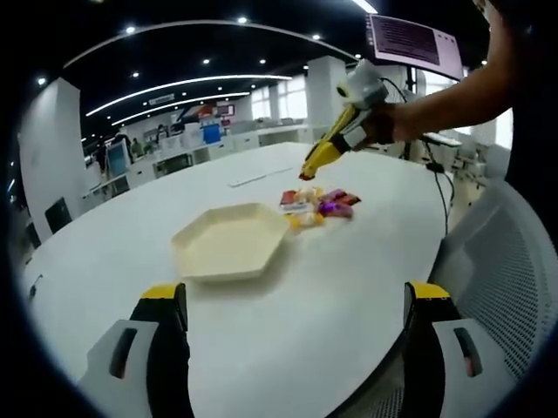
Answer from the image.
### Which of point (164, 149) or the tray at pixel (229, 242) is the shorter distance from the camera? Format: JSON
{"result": "tray at pixel (229, 242)"}

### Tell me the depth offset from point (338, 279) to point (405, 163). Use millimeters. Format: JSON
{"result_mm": 517}

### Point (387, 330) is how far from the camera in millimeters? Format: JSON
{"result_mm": 155}

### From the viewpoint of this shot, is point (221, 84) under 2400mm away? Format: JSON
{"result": false}

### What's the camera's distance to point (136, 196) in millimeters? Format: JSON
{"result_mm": 646}

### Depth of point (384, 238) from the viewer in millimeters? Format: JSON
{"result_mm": 305}

